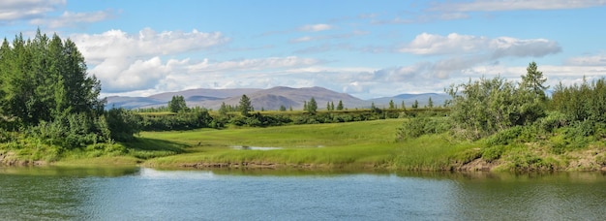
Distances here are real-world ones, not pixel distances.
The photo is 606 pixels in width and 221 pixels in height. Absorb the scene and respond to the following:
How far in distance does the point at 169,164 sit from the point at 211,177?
15607 millimetres

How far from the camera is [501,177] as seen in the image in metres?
61.9

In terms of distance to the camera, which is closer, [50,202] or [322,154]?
[50,202]

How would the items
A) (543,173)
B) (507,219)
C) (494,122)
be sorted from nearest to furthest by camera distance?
(507,219)
(543,173)
(494,122)

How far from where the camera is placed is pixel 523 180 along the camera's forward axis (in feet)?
194

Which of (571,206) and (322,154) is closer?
(571,206)

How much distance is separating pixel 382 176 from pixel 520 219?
22.0 metres

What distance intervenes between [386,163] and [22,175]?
38.4m

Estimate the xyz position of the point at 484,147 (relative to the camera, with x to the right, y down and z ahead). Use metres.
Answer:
(19.32, 3.97, 70.44)

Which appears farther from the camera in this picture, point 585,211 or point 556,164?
point 556,164

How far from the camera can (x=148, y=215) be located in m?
45.4

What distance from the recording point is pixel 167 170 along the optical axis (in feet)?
243

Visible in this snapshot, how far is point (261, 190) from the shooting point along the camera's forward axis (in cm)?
5550

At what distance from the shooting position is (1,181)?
208 ft

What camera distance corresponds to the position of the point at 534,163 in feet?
219

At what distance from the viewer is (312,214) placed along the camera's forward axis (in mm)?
44844

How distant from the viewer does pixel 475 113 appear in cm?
7675

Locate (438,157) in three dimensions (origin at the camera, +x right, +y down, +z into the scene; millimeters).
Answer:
(14283, 4966, 70000)

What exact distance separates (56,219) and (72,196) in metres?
10.6

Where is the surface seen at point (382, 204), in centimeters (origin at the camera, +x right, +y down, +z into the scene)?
(584, 683, 4841)

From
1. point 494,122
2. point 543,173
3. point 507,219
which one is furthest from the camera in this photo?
point 494,122

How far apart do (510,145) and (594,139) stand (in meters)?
8.27

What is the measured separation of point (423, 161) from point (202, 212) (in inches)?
1221
